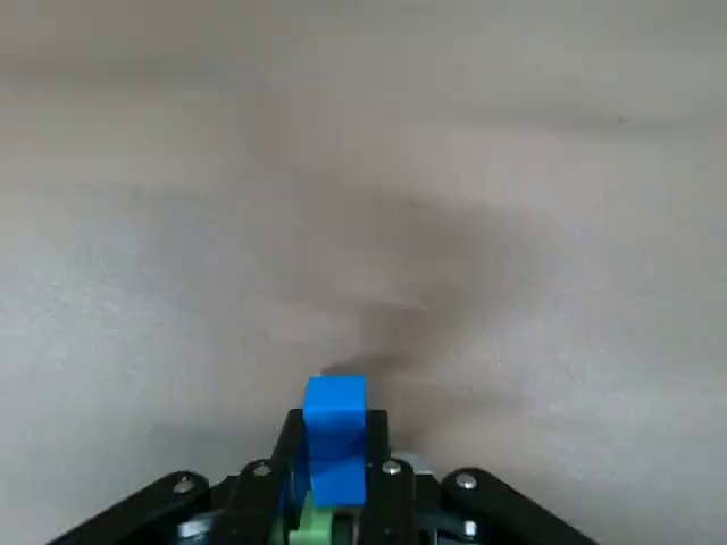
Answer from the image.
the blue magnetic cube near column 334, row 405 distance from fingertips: 25 millimeters
